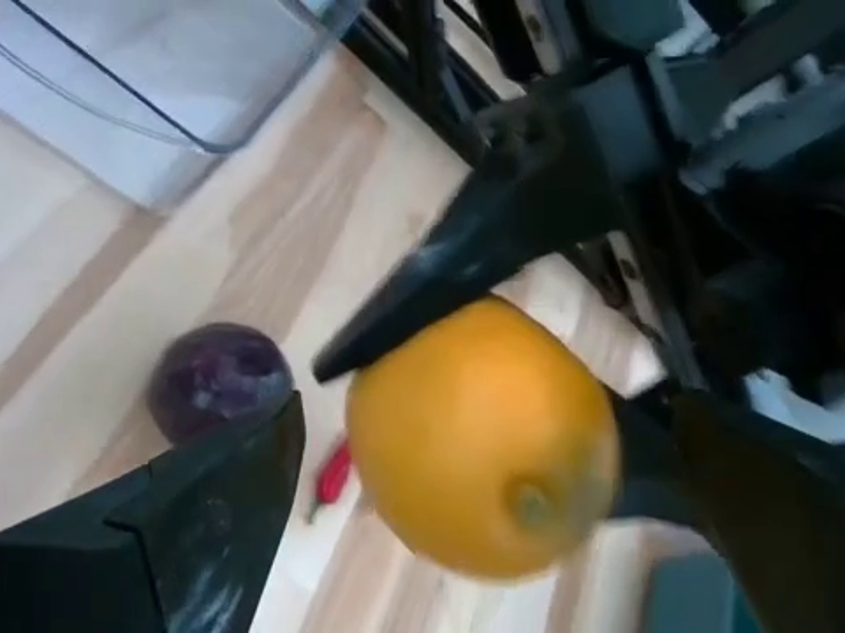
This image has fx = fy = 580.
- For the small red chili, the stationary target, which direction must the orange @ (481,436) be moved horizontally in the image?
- left
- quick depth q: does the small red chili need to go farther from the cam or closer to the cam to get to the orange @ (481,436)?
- closer
